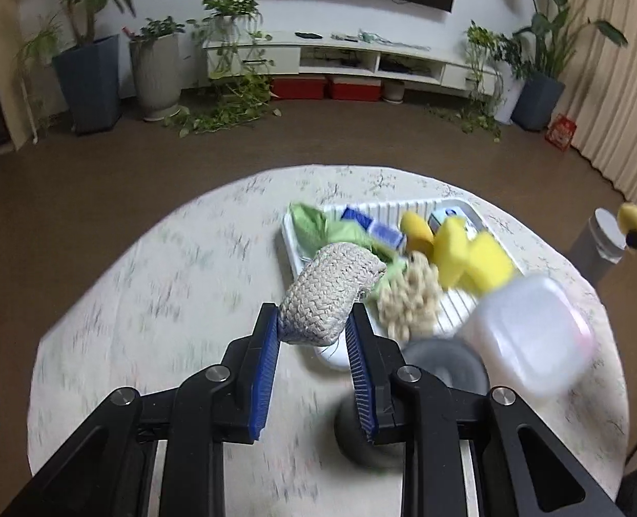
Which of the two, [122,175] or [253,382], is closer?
[253,382]

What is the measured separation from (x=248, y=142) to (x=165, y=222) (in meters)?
1.169

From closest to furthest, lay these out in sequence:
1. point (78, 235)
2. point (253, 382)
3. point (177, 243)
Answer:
point (253, 382)
point (177, 243)
point (78, 235)

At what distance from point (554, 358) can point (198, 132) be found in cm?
165.1

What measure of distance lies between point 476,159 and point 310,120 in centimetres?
96.8

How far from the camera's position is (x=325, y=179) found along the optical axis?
1.524ft

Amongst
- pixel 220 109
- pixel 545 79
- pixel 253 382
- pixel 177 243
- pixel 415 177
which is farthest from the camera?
pixel 545 79

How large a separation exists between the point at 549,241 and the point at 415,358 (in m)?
1.450

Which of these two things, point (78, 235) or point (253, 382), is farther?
point (78, 235)

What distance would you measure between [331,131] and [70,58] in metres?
1.496

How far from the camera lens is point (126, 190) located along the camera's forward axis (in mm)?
1114

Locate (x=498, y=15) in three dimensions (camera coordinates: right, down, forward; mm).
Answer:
(1443, -1853, 1612)

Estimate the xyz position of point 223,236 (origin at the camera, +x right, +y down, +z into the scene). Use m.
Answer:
(-0.113, -0.025, 0.366)

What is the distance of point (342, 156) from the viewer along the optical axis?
1.396 m

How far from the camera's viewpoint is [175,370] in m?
0.251

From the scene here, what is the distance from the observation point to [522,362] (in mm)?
161

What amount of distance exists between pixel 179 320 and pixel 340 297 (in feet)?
0.747

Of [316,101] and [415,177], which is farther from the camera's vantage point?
[316,101]

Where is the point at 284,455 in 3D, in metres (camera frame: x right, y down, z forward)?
(-0.026, 0.159, 0.218)

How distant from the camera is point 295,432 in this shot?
0.232m

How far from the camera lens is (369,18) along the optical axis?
1609 mm

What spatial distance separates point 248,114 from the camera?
1.516m

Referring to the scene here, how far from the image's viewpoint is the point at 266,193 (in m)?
0.428
